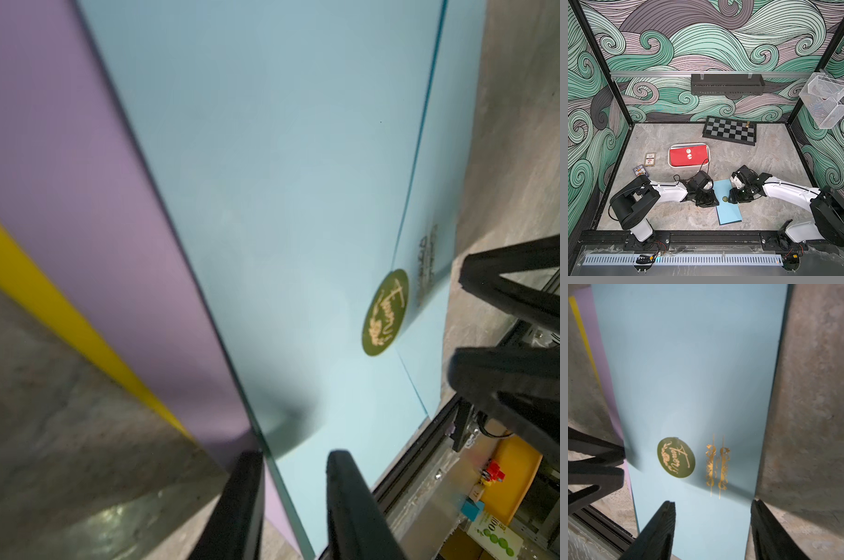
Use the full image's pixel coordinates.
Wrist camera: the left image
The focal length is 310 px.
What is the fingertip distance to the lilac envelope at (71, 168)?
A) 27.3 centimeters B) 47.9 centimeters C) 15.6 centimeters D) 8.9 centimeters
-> D
